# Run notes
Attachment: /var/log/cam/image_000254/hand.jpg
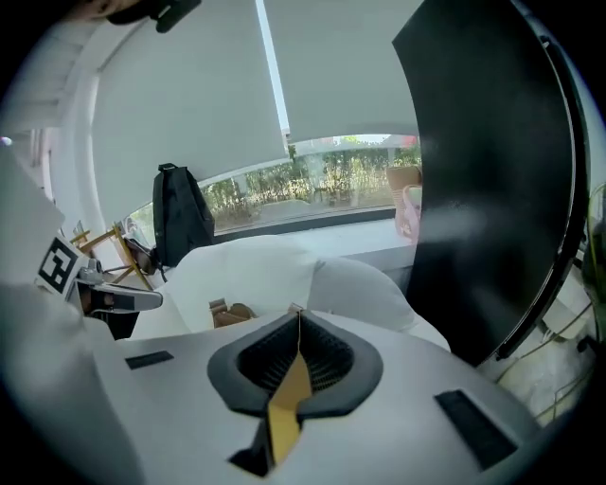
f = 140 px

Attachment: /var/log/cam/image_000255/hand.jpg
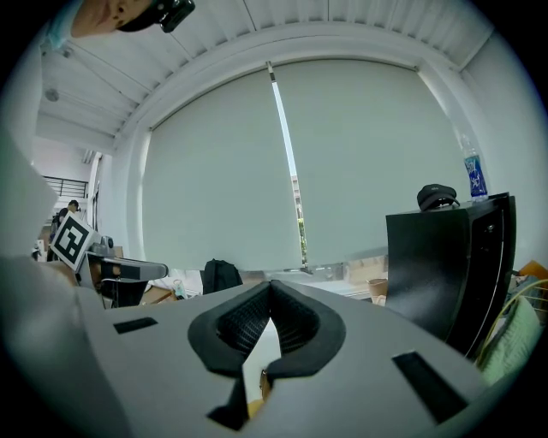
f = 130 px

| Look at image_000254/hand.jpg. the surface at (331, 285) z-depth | 0.309 meters |
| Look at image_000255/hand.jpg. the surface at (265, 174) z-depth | 0.843 meters |
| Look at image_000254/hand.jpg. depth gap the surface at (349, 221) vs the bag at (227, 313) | 0.446 meters |
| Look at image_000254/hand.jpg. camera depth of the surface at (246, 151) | 0.558 meters |
